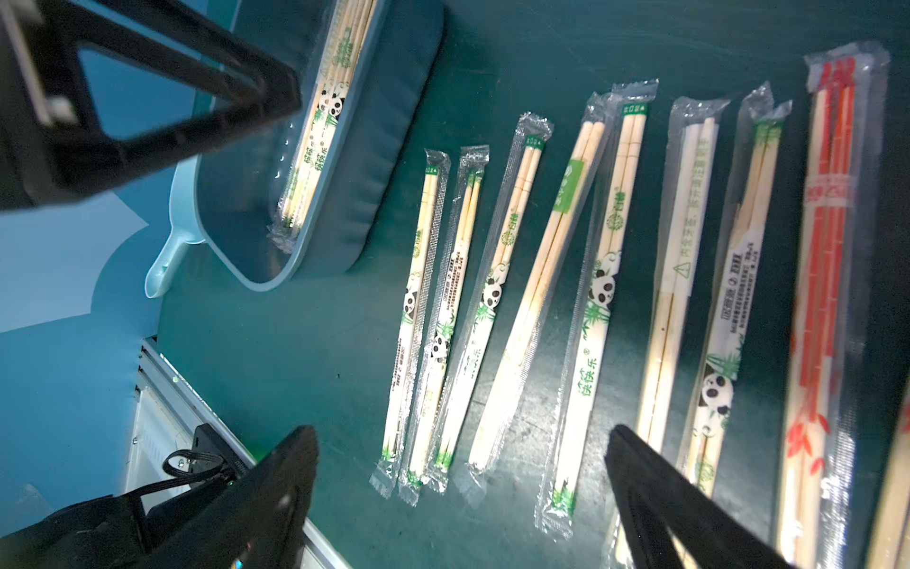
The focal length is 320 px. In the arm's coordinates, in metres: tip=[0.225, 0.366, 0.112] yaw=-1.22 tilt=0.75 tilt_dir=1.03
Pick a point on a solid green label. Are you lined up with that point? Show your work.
Solid green label: at (576, 164)
Where the gripper would land, going straight down: (545, 385)
Gap right in the image ~ 0.021 m
Gap up in the image ~ 0.115 m
Image right, in the arm's axes = (cos(yaw), sin(yaw)) = (cos(-1.22), sin(-1.22)) = (0.344, -0.939)
Image up, in the arm's axes = (-sin(yaw), cos(yaw)) = (0.939, 0.344)
Move = gap right * image right + gap up * image up = 0.021 * (0.344, -0.939) + 0.115 * (0.939, 0.344) = (0.115, 0.020) m
New position = tip + move = (0.225, 0.366) + (0.115, 0.020) = (0.340, 0.386) m
Distance to move = sqrt(0.115**2 + 0.020**2) = 0.117 m
Lined up (within 0.02 m)? 0.117 >= 0.02, so no
